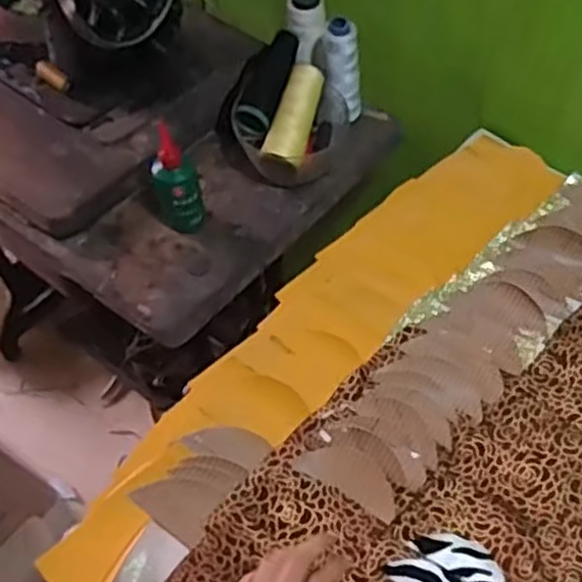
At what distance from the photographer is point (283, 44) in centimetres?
84.1

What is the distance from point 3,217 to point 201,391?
327 mm

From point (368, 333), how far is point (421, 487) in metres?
0.17

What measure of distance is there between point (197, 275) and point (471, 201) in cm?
29.8

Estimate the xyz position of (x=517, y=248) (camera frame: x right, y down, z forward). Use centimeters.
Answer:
(23.0, -4.0, 72.8)

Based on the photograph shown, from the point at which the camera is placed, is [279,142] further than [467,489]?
Yes

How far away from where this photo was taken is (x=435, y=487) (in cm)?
59.0

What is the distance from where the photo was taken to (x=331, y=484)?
0.60m

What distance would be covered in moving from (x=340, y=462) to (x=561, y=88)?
449 millimetres

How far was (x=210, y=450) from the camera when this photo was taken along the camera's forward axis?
24.50 inches

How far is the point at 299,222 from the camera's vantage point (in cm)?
81.6

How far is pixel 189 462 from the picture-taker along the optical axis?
24.28 inches

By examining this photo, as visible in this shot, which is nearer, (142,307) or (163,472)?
(163,472)

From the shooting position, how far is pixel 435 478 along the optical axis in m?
0.60

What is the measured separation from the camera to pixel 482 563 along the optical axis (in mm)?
549

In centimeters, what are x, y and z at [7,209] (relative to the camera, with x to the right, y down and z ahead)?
(-29.3, -7.8, 81.9)

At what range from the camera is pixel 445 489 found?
0.59 m

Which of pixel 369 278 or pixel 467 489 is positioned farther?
pixel 369 278

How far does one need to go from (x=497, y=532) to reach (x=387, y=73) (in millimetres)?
563

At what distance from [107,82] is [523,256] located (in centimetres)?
53.1

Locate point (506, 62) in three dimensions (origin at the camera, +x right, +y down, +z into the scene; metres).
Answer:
(0.229, -0.233, 0.786)
